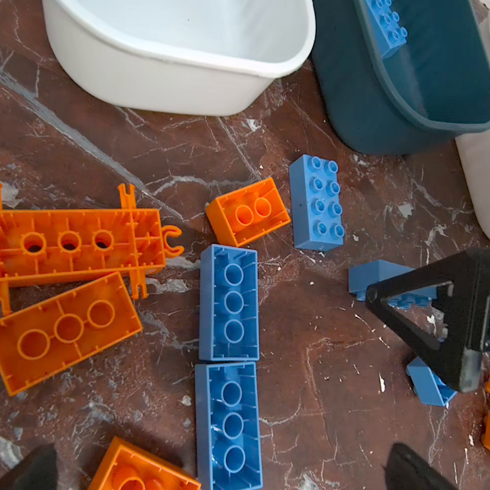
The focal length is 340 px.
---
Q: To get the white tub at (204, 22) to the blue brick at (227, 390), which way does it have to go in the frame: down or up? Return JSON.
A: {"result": "down"}
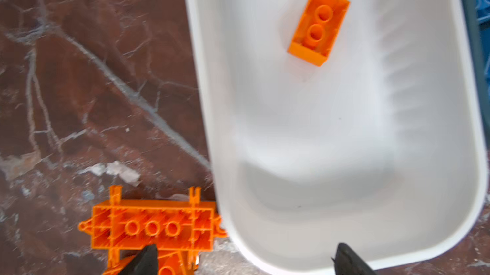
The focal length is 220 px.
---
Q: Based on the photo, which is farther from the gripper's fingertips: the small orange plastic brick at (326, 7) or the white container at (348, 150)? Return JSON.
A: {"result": "small orange plastic brick"}
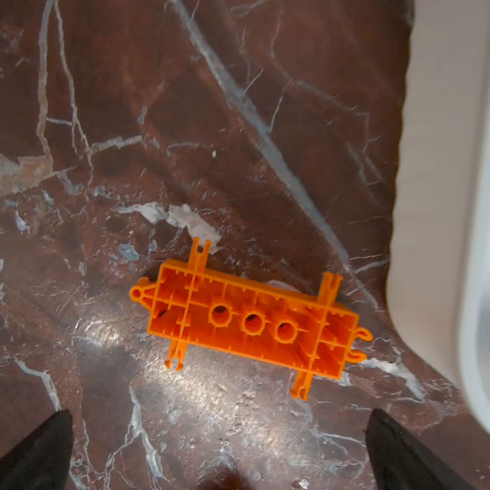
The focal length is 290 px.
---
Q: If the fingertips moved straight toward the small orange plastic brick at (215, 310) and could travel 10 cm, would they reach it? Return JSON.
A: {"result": true}
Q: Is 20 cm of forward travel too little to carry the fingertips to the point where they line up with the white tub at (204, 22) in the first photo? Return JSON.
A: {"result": true}
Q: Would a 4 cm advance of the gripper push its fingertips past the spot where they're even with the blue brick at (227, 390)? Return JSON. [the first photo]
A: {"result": false}
